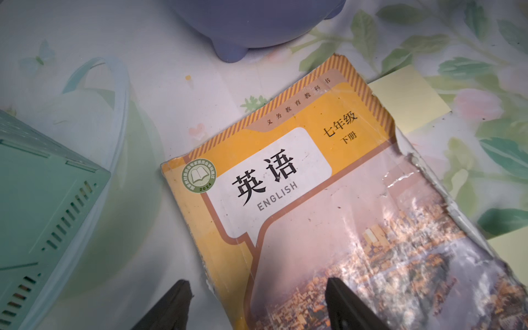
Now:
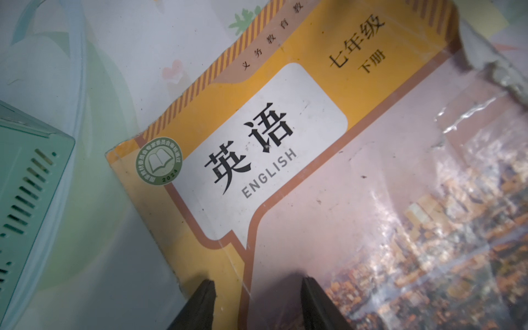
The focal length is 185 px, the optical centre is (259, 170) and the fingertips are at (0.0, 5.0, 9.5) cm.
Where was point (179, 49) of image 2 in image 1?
[203, 116]
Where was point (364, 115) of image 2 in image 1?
[342, 168]
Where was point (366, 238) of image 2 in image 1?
[337, 248]
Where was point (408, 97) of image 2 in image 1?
[368, 162]
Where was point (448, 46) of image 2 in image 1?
[390, 138]
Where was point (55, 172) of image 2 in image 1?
[92, 199]
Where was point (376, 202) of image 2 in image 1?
[345, 225]
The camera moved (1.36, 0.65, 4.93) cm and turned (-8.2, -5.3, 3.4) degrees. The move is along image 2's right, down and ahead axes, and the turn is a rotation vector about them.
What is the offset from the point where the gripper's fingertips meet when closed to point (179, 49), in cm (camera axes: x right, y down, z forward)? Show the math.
In image 1: (203, 116)
Lens distortion: small, but non-square pixels can throw off triangulation
Depth by eye ≈ 13.3 cm
Right of the camera ≈ -5.8 cm
Down from the camera ≈ -8.2 cm
Offset = (right, down, depth) - fingertips = (-5.8, -8.2, 13.3) - (0.0, 5.0, 9.5) = (-5.8, -13.2, 3.8) cm
If I closed now, would that point be between the fingertips? no
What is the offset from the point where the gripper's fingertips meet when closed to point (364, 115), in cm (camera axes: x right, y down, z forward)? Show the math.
In image 1: (342, 168)
Lens distortion: small, but non-square pixels can throw off triangulation
Depth by eye ≈ 9.8 cm
Right of the camera = (x - centre x) * depth / focal length = (364 - 259) * 9.8 / 185 = 5.6 cm
Down from the camera = (y - centre y) * depth / focal length = (115 - 170) * 9.8 / 185 = -2.9 cm
Offset = (right, down, depth) - fingertips = (5.6, -2.9, 9.8) - (0.0, 5.0, 9.5) = (5.6, -7.9, 0.3) cm
If I closed now, would that point be between the fingertips? no
